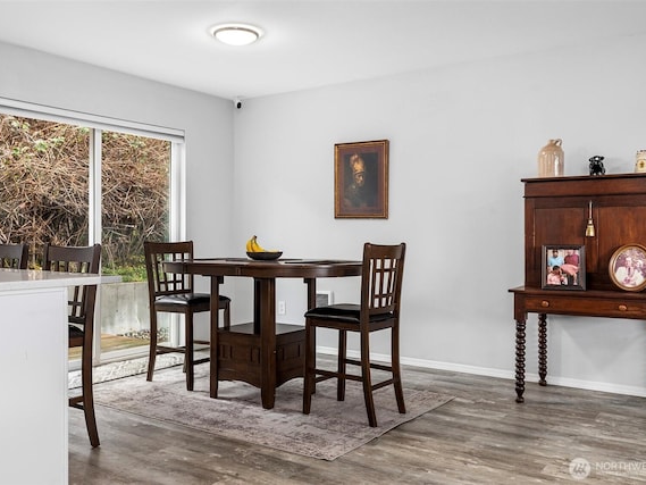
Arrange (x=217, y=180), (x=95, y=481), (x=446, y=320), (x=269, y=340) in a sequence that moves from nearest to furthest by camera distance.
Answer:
(x=95, y=481), (x=269, y=340), (x=446, y=320), (x=217, y=180)

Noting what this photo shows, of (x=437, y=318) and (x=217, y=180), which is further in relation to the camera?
(x=217, y=180)

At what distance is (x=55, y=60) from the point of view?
4463 mm

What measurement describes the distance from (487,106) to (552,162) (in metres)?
0.76

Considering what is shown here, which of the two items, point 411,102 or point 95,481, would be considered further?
point 411,102

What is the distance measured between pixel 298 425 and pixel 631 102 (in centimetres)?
285

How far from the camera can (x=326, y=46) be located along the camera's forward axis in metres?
4.26

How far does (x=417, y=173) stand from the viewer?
4930 millimetres

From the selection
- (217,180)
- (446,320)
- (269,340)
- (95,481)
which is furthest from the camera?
(217,180)

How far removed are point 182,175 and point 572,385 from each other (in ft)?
11.4

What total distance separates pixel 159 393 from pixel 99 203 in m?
1.69

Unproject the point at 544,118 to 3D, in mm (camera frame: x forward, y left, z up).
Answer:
(4375, -1488, 832)

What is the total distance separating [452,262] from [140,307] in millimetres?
2492

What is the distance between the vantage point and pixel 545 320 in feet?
14.0

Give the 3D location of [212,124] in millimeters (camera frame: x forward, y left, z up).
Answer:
(5774, 988, 1059)

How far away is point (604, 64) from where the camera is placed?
13.7 ft

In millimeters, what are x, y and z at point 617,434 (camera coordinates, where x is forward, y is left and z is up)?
(3231, -1456, -951)

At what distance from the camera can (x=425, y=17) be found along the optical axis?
3718 millimetres

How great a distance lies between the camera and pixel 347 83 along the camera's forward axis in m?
5.26

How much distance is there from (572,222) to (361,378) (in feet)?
5.52

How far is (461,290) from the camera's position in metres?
4.73

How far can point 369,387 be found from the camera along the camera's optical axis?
328 centimetres

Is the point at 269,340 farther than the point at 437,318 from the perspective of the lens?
No
